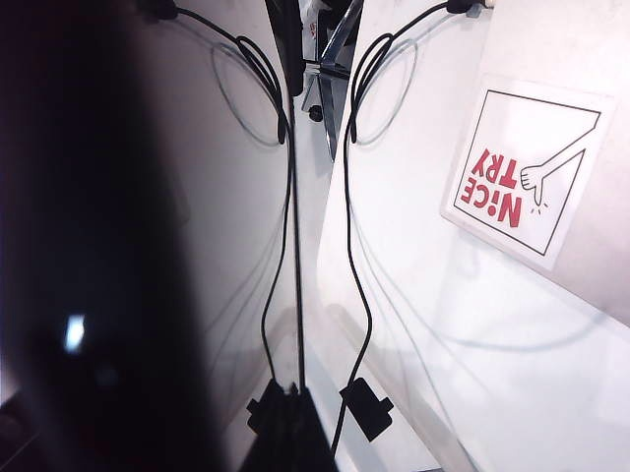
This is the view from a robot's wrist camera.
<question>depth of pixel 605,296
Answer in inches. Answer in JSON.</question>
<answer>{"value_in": 8.4}</answer>
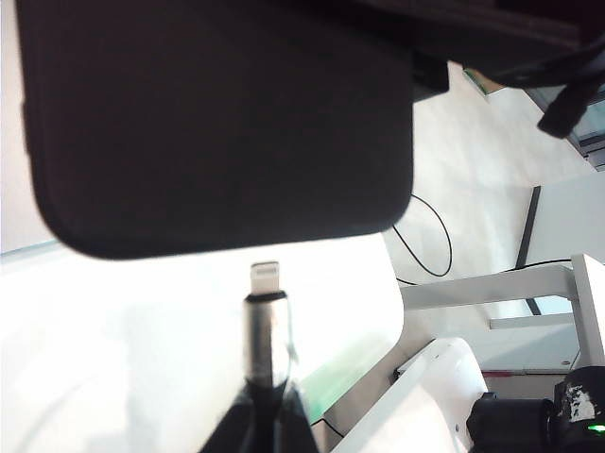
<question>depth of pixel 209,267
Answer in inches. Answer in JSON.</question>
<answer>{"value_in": 12.0}</answer>
